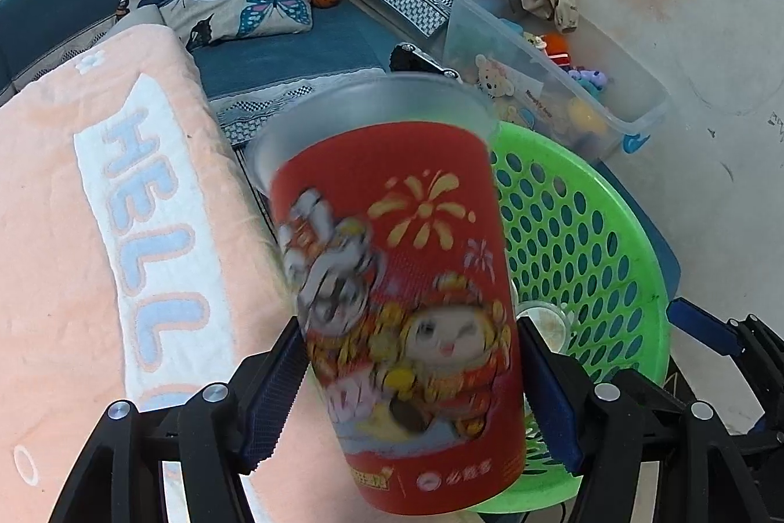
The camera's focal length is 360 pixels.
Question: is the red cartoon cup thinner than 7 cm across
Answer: Yep

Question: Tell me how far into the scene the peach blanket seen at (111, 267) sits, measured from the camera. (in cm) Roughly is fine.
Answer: 16 cm

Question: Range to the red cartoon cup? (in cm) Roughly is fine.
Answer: 8 cm

